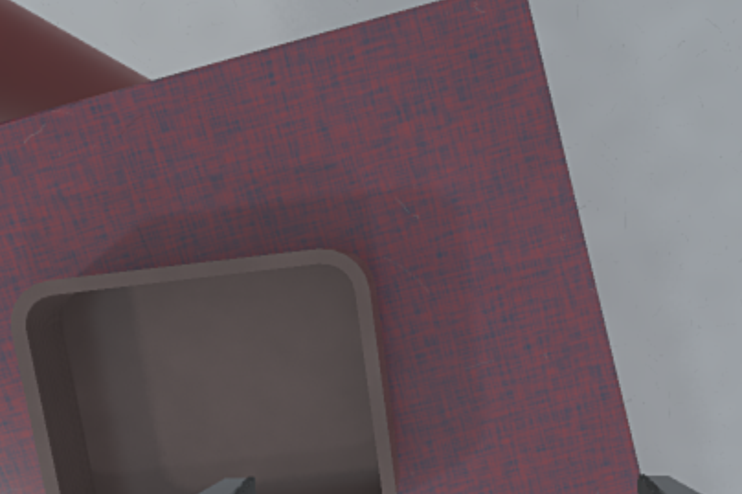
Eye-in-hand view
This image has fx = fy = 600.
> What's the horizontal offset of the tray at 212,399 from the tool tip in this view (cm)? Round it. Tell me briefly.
Probably 14 cm left.
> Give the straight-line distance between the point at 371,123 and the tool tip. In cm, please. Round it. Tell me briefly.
Around 23 cm to the point at 371,123.
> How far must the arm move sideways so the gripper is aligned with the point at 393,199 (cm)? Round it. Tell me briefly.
Looks like 3 cm left.
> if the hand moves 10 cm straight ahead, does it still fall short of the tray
yep
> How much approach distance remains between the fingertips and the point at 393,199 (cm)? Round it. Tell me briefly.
Close to 19 cm.
